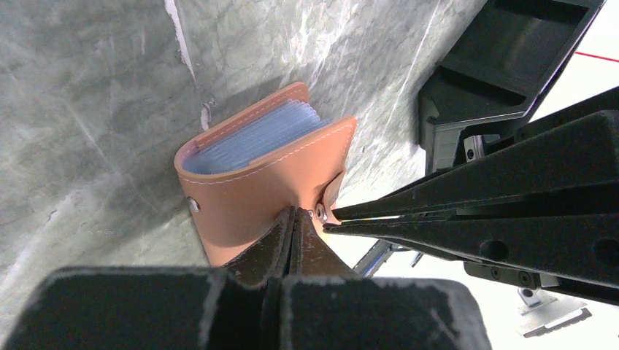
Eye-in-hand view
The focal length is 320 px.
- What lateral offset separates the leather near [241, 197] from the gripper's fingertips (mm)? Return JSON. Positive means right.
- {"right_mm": -19}
